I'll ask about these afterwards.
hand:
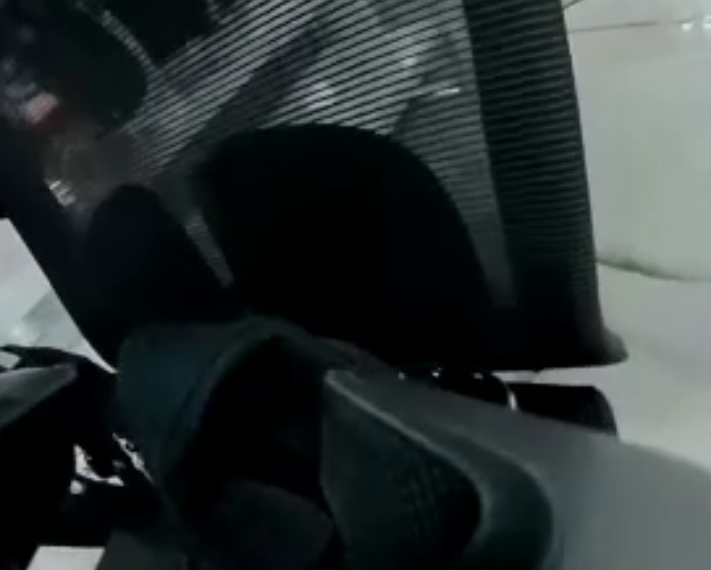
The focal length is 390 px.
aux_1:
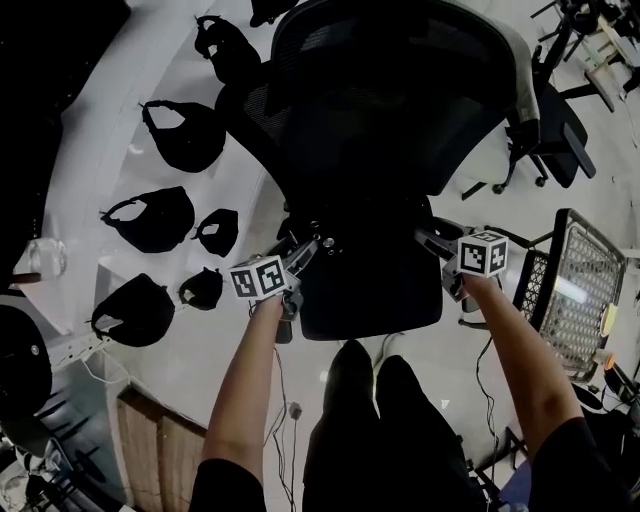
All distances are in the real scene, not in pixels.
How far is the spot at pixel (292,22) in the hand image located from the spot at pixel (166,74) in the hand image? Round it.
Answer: 8 centimeters.
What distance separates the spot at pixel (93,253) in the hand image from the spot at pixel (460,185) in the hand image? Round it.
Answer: 29 centimeters.
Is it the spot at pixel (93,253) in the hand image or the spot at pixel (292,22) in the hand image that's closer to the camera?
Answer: The spot at pixel (292,22) in the hand image.
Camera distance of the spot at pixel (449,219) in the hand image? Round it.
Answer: 23 centimeters.
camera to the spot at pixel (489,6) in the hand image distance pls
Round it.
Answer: 15 centimeters.
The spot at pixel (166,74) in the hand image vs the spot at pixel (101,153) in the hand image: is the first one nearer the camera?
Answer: Yes.
